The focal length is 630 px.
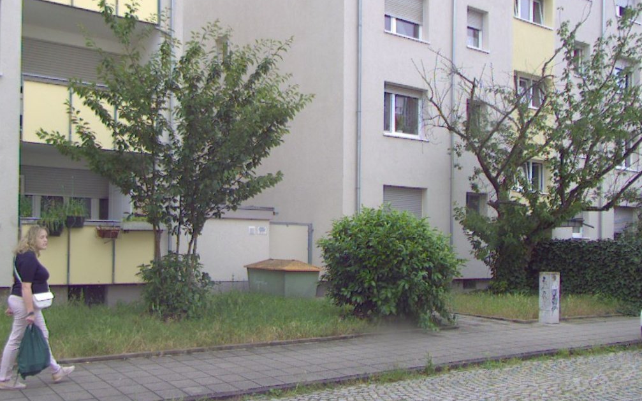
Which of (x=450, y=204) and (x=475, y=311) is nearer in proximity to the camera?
(x=475, y=311)

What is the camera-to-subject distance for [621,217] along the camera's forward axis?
22382 mm

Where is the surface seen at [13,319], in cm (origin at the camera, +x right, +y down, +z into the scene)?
(-296, 109, 566)

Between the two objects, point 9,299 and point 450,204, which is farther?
point 450,204

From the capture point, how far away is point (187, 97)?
9.47 m

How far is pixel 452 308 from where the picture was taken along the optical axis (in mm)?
14049

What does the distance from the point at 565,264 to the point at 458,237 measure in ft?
11.7

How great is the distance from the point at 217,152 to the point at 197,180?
1.86 feet

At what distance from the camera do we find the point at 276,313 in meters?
10.3

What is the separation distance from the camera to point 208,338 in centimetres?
861

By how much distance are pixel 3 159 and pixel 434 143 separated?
1227cm

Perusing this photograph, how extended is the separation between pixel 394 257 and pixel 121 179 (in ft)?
15.7

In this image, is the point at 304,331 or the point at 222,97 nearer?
the point at 304,331

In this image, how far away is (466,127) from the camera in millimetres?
18545

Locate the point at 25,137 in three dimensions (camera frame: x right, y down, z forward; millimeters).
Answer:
(-5836, -1225, 11813)

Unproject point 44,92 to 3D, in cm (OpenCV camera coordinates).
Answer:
(-554, -210, 1208)

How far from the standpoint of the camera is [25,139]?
1194cm

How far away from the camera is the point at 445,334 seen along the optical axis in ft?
34.2

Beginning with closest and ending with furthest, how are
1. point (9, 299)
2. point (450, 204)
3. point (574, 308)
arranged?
1. point (9, 299)
2. point (574, 308)
3. point (450, 204)

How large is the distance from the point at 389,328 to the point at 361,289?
0.87 m

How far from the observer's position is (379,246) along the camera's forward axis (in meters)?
10.8

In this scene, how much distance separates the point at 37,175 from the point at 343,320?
7.90 metres

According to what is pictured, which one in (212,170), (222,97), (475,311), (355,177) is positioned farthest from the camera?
(355,177)
